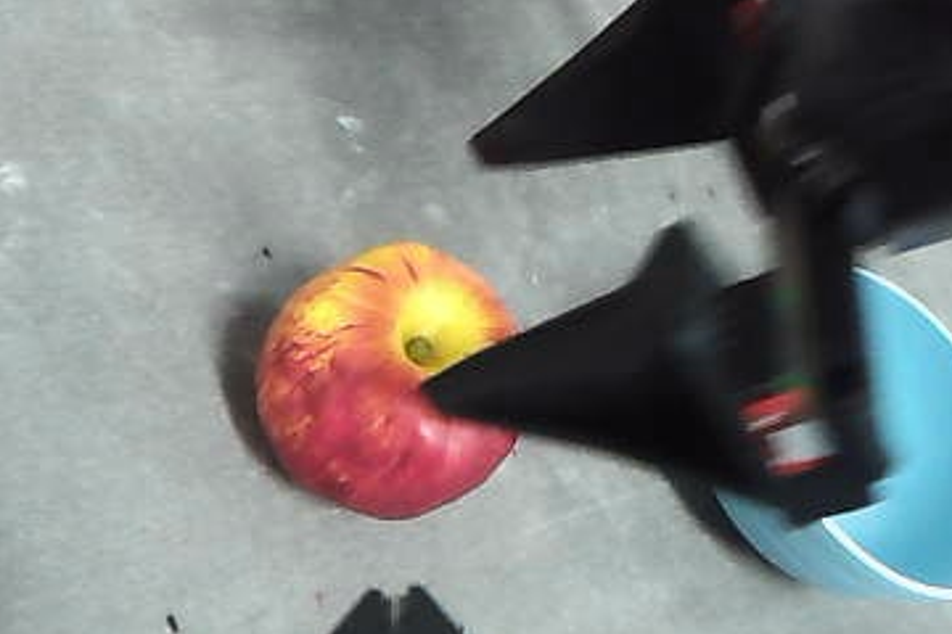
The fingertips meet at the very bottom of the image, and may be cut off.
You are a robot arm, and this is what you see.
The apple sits 0.192 m from the gripper's fingertips.
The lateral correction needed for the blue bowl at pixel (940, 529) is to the right.
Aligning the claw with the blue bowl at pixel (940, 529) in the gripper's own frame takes 0.189 m to the right and 0.142 m down.
